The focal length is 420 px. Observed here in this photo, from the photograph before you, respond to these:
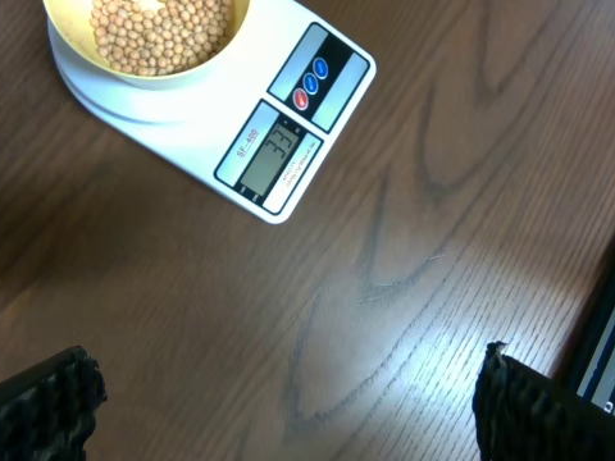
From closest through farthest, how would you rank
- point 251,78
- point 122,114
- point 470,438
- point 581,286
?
point 122,114, point 251,78, point 470,438, point 581,286

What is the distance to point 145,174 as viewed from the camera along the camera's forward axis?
305 millimetres

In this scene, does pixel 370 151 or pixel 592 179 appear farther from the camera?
pixel 592 179

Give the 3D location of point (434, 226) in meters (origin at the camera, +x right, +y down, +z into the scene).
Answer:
(0.101, -0.004, 0.334)

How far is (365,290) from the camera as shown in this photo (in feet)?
1.053

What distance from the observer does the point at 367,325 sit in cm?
31.8

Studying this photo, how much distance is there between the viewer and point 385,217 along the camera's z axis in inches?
12.93

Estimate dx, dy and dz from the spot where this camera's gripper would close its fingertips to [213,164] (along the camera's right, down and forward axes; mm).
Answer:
(-62, -80, 196)

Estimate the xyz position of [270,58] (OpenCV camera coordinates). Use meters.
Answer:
(-0.027, -0.126, 0.303)

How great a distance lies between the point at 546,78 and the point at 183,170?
31.2 centimetres

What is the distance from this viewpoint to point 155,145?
11.30 inches

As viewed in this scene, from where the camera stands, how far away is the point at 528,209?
346mm

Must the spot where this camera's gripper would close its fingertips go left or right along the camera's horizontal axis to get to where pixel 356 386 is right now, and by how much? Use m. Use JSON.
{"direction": "right", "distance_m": 0.041}

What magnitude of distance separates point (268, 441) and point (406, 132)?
0.259m

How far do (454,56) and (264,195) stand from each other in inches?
7.88

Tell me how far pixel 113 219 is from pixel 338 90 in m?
0.193

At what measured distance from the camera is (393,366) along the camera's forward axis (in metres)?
0.319

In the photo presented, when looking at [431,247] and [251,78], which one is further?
[431,247]

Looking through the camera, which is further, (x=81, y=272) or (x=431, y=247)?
(x=431, y=247)

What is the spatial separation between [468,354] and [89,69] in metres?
0.342

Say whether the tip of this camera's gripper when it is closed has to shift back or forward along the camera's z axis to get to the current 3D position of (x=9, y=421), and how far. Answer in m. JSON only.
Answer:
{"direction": "back", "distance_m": 0.027}

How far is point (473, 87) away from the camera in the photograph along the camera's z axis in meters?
0.349

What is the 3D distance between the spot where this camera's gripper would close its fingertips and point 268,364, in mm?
222

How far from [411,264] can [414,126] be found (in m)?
0.111

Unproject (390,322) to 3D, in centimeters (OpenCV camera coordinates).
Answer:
(6.3, 7.0, 32.1)

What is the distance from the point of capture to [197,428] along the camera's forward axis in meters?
0.294

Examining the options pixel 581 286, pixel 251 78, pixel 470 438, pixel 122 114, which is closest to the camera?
pixel 122 114
